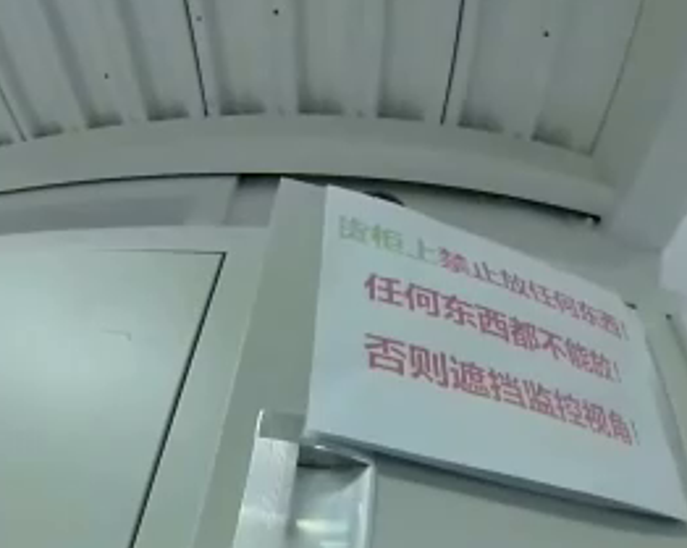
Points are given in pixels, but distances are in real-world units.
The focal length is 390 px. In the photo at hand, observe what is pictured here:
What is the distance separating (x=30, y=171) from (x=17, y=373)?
134.5cm

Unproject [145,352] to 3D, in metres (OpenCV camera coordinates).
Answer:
(-0.109, 0.040, 0.199)

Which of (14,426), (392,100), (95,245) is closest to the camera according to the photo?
(14,426)

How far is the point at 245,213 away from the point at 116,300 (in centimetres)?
89.6

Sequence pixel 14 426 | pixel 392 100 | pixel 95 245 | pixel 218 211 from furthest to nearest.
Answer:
pixel 392 100 > pixel 218 211 > pixel 95 245 > pixel 14 426

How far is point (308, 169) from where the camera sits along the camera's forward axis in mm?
1200

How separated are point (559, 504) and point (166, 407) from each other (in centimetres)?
19.7

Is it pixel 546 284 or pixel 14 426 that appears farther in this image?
pixel 546 284

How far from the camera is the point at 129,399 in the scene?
176 mm

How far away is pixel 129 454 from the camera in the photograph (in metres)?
0.153

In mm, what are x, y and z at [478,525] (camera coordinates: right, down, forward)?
(64, 100, 150)

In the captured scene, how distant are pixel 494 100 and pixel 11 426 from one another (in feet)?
4.588

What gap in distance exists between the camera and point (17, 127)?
1193 mm

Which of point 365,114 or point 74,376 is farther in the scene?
point 365,114

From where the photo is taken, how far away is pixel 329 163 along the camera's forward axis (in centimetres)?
118.9

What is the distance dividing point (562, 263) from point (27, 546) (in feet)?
4.053

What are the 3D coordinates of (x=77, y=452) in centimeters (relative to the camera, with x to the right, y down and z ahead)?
(-12.8, 8.3, 14.9)

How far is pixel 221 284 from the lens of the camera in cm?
24.4

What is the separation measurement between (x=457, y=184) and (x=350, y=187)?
11.99 inches

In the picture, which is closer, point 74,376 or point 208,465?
point 208,465

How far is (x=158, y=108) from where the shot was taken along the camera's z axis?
4.085ft

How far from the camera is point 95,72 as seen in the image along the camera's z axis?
1.140 metres

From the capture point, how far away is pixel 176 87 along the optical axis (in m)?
1.203
